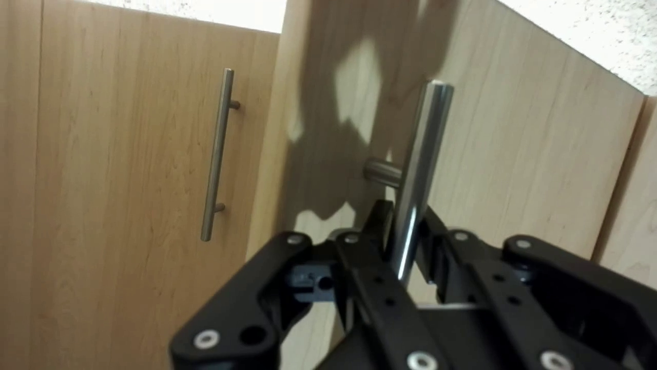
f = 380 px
Input: Tell me the distance from the viewpoint to the slim silver bar handle at column 434, row 103. (in cm) Leave out the unit.
Output: 13.1
Input: What width must the gripper clear to close on the slim silver bar handle at column 434, row 103, in cm? Leave out the unit.
Output: 1.1
